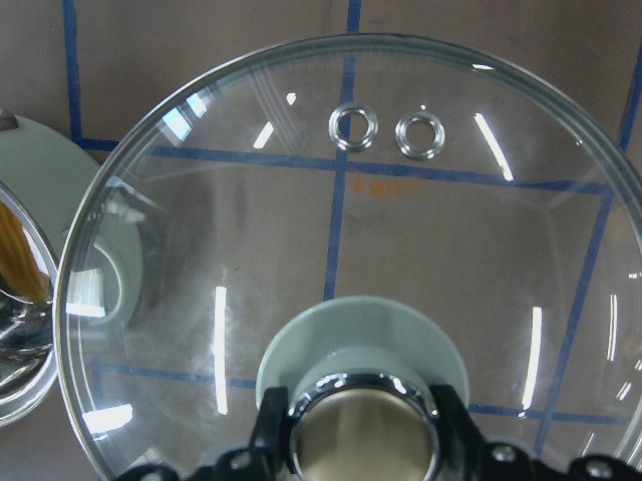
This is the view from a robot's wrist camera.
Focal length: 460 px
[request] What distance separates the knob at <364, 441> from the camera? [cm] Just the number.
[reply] 12.5
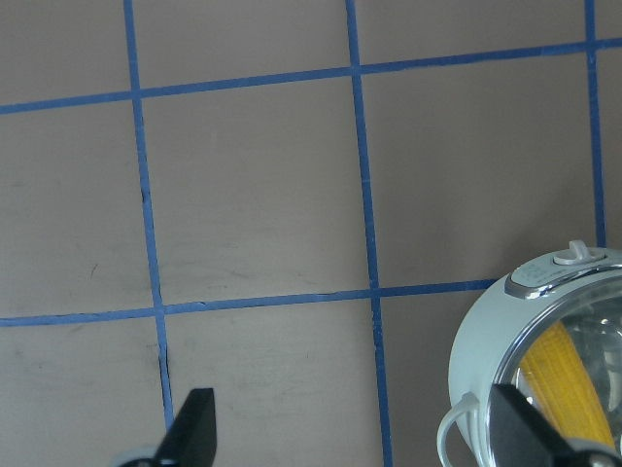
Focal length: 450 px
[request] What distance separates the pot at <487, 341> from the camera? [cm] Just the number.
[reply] 38.5
